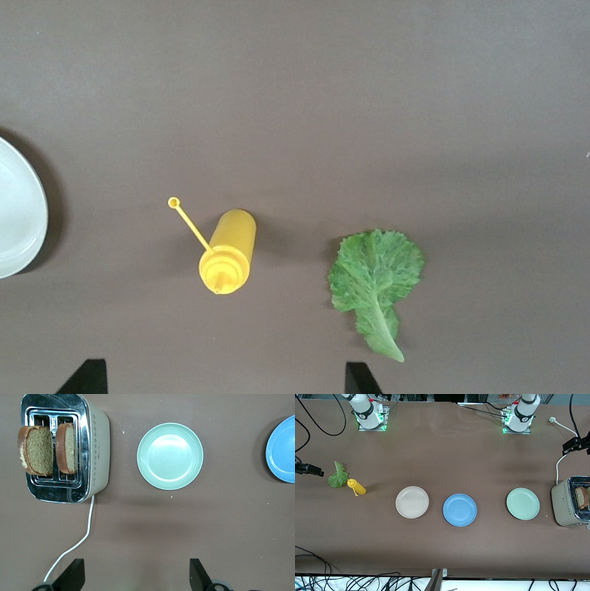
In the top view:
Question: Compute the lateral displacement of the yellow squeeze bottle seen at (228,250) from the center of the fingertips. [centimeters]
Answer: About 1.3 cm left.

Question: Which direction and how far sideways to align the fingertips with the green lettuce leaf seen at (375,285)? [centimeters]
Answer: Estimate: 15.9 cm right.

Question: up or down, tool frame, gripper line to the yellow squeeze bottle seen at (228,250), how far
[centimeters]
Answer: Shift 1.0 cm up to line up.

